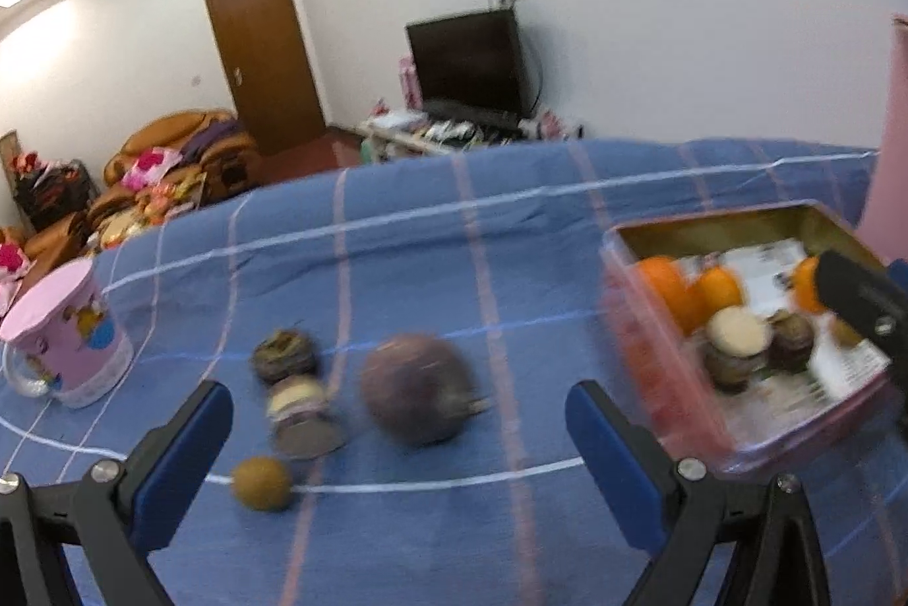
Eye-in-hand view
Q: Counting pixel columns from the left edge, does the mug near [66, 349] come after the middle column?
A: No
Q: If the camera photo were rotated 360 degrees, which side of the mug would the purple round fruit near [417, 388] appear on: right or left?
A: Right
